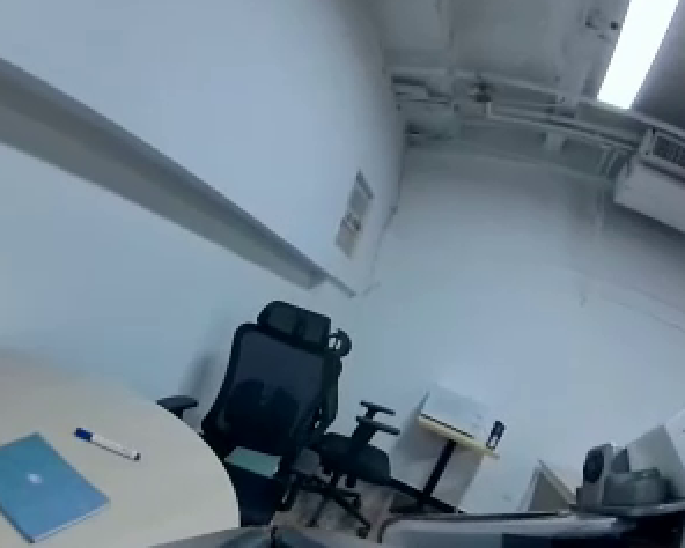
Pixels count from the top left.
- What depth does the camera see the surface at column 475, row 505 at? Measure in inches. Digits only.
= 96.6
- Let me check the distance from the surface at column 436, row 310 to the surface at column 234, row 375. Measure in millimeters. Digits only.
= 1976
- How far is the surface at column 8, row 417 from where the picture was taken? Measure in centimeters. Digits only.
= 46.0
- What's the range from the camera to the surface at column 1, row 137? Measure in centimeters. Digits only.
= 68.8
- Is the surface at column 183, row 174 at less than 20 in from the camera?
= no
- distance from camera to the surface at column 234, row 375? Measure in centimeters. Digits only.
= 152.9
